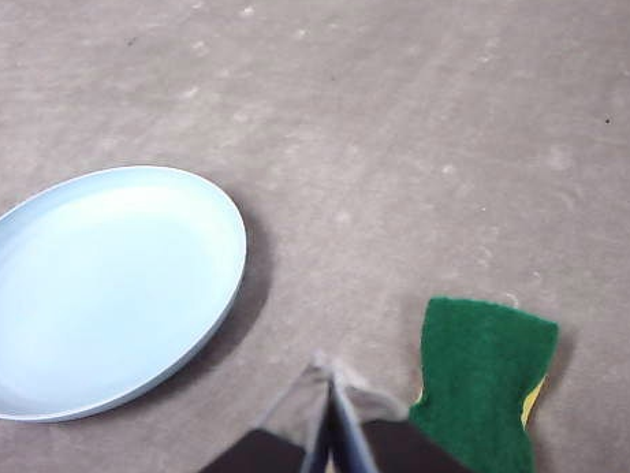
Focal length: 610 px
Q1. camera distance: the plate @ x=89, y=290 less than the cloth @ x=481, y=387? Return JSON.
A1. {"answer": false}

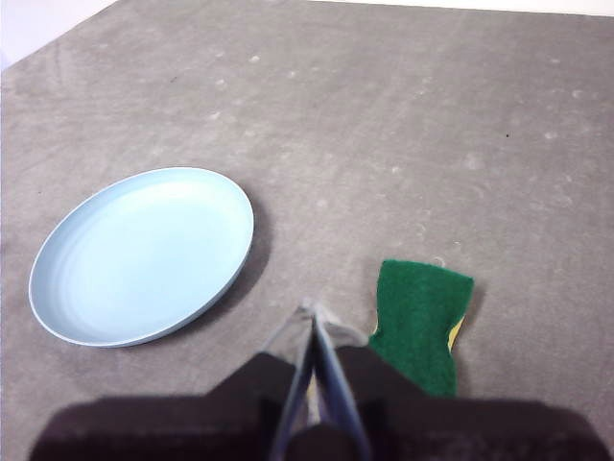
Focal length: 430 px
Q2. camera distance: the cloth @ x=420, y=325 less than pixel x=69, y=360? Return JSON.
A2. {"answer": true}

